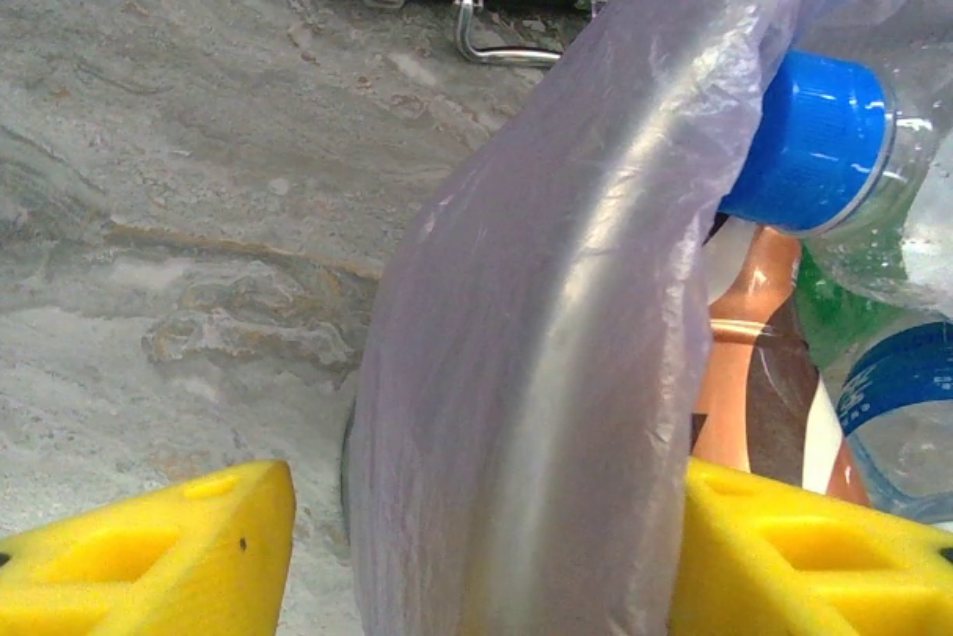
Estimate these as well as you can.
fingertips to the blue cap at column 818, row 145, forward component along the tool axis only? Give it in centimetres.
I'd say 2.6 centimetres.

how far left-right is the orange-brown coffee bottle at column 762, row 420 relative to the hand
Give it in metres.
It comes to 0.050 metres to the right.

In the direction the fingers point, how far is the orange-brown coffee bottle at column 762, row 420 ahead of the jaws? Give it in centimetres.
Estimated 1.4 centimetres.

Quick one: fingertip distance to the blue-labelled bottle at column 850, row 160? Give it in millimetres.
I estimate 79 millimetres.

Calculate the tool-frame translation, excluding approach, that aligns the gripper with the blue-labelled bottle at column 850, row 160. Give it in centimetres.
The gripper should go 6.0 centimetres to the right and 4.4 centimetres up.

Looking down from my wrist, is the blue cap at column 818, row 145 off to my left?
No.

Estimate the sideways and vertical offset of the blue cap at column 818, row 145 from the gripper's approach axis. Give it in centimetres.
To center the blue cap at column 818, row 145 on the tool axis, the gripper moves 5.5 centimetres to the right and 4.7 centimetres up.

